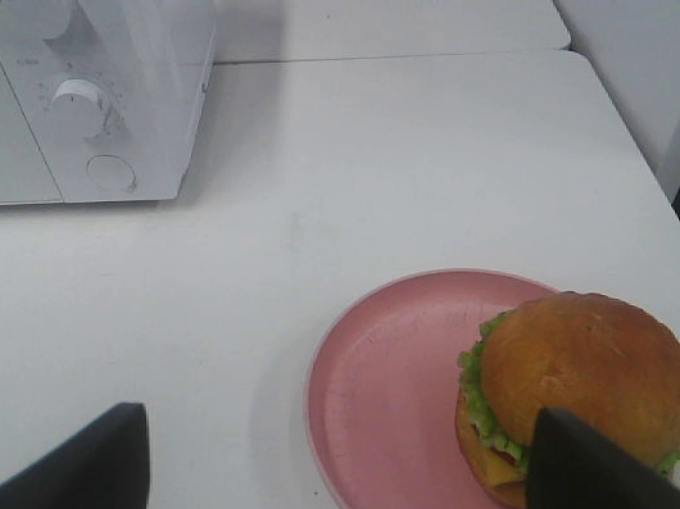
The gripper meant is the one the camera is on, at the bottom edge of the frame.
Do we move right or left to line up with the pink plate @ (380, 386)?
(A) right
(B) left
A
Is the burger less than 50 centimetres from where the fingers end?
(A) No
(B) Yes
B
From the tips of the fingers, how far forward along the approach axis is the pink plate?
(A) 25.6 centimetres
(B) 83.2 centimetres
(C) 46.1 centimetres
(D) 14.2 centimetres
A
